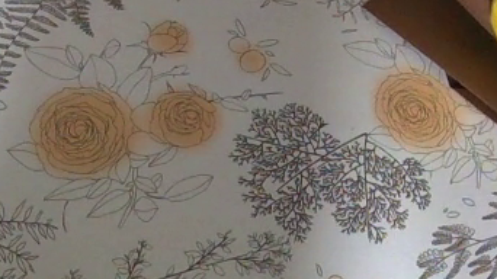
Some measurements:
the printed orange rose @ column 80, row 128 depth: 22.8cm
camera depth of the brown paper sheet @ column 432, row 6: 28.7cm
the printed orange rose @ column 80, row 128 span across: 4.0cm
